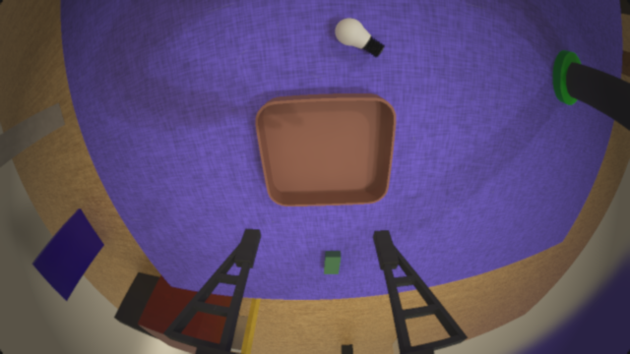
[request] Say whether the bulb at (357, 36) is located less than 400 mm from the camera that shot this.
[reply] yes
[request] I'd like the distance from the camera to the block at (332, 262).
[reply] 339 mm
[request] How distant is the tray at (326, 148) from the block at (332, 262)?
[reply] 190 mm
[request] Camera distance of the tray at (326, 148)?
[reply] 252 mm
[request] The point at (475, 241) farther than the point at (455, 63) by?
[reply] 148 mm
[request] Depth to the point at (320, 251), please.
[reply] 346 mm
[request] Need depth of the point at (260, 308) from the camera.
[reply] 1724 mm
[request] how much further back is the point at (400, 248) compared to the point at (367, 29)
[reply] 158 mm
